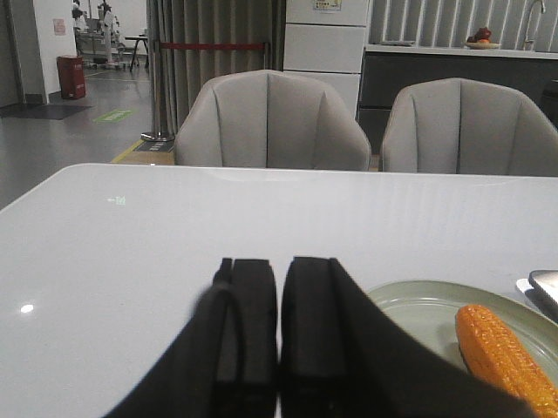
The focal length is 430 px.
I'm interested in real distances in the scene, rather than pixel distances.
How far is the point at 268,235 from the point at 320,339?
0.51m

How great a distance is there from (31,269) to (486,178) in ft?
2.67

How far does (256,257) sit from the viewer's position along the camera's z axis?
530mm

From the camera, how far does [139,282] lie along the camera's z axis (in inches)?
18.30

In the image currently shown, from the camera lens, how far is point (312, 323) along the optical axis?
88 mm

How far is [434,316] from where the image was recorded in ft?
1.38

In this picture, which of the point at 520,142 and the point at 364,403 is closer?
the point at 364,403

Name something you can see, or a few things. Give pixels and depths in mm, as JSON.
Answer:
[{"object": "corn", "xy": [506, 357], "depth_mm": 320}, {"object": "plate", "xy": [418, 306], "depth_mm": 431}]

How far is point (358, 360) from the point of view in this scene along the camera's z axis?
74mm

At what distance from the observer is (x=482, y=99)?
117.6 cm

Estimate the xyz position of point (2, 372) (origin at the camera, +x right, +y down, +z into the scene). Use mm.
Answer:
(-218, 144, 337)

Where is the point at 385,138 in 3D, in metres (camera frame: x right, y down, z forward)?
(0.272, -0.130, 1.097)

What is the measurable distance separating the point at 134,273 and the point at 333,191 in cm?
39.8

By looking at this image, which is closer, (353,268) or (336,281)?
(336,281)

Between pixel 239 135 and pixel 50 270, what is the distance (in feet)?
2.33

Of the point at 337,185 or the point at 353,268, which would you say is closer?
the point at 353,268

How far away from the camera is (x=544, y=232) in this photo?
63.8 centimetres

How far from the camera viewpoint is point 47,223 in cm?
58.5
